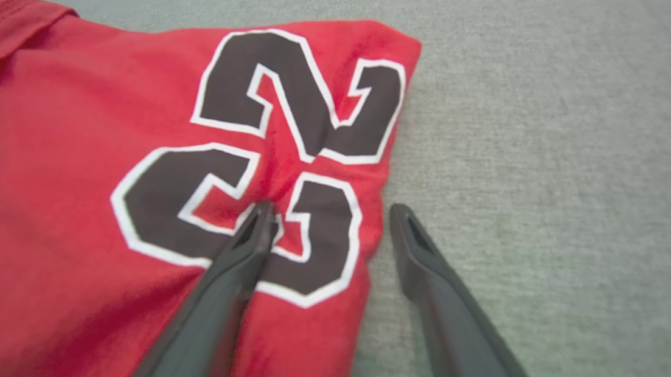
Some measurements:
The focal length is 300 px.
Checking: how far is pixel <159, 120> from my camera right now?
The depth is 4.2 inches.

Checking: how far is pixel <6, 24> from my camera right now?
The depth is 4.6 inches.

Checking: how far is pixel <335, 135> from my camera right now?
The depth is 4.1 inches.

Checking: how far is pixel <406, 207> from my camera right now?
The depth is 3.8 inches.

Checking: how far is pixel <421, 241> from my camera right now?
The depth is 3.4 inches.

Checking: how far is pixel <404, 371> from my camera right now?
The depth is 3.0 inches.

